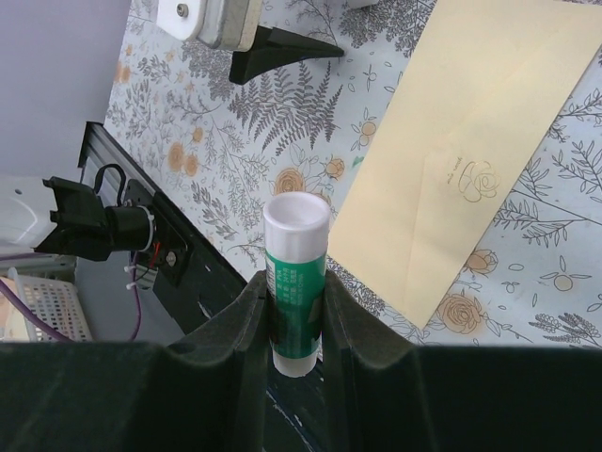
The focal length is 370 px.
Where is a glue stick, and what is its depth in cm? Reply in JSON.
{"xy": [295, 216], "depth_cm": 10.4}
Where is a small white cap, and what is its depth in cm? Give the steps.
Location: (297, 367)
Edge pixels: (274, 364), (315, 363)
Size in pixels = √((315 − 274)² + (364 − 363)²) = 41 px
Physical size ≈ 1.6 cm
Distance = focal length × physical size ÷ size in pixels = 370 × 1.6 ÷ 41 = 14.4 cm
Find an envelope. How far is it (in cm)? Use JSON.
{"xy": [492, 58], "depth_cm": 23.6}
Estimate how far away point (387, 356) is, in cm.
7.0
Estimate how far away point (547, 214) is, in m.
0.22
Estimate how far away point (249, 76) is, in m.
0.25
